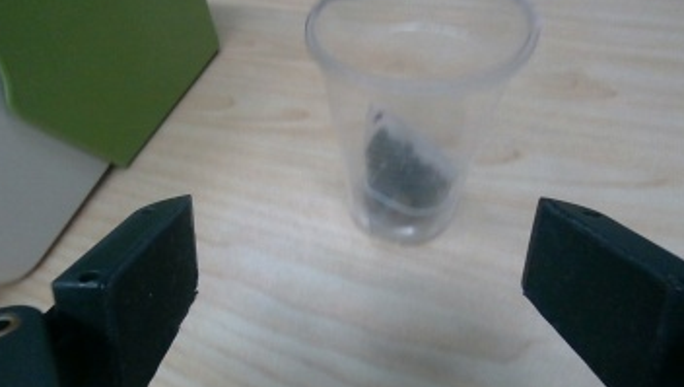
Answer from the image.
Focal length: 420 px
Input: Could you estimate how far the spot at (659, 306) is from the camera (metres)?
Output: 0.065 m
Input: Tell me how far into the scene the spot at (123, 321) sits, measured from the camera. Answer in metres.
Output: 0.063 m
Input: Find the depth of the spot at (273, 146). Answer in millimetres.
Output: 236 mm
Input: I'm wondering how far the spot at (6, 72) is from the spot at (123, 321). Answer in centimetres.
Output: 14.9 cm
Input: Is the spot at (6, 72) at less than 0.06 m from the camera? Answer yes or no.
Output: No
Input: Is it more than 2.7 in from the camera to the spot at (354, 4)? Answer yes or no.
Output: Yes
